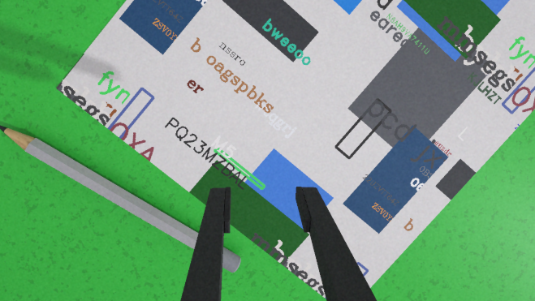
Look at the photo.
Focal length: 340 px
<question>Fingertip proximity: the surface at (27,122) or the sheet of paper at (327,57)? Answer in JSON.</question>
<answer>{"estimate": "sheet of paper"}</answer>
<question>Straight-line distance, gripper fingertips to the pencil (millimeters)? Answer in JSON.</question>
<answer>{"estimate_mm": 88}</answer>
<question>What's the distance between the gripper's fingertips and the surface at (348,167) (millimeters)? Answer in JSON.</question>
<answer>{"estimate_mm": 76}</answer>
